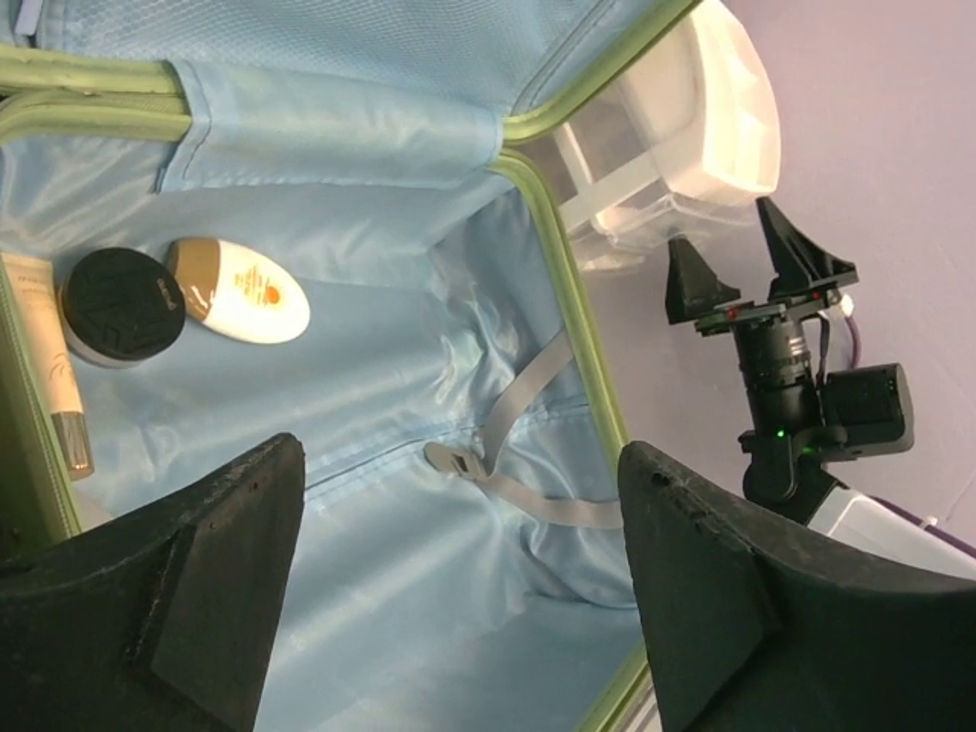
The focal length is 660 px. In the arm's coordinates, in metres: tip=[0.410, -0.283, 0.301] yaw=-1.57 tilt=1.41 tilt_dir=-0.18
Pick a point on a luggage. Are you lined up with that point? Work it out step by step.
Luggage: pixel (296, 128)
Going straight down, the gripper lands at: (35, 572)
Offset right in the picture ≈ 0.028 m
Offset up in the picture ≈ 0.220 m
Picture right, in the arm's axes = (cos(yaw), sin(yaw)) = (cos(-1.57), sin(-1.57)) = (0.001, -1.000)
Picture up, in the arm's axes = (-sin(yaw), cos(yaw)) = (1.000, 0.001)
Move = offset right × picture right + offset up × picture up = 0.028 × (0.001, -1.000) + 0.220 × (1.000, 0.001) = (0.220, -0.028) m
Goal = tip + move = (0.410, -0.283) + (0.220, -0.028) = (0.630, -0.311) m
Distance to move = √(0.220² + (-0.028)²) = 0.222 m
Lined up (within 0.02 m)? 0.222 ≥ 0.02, so no
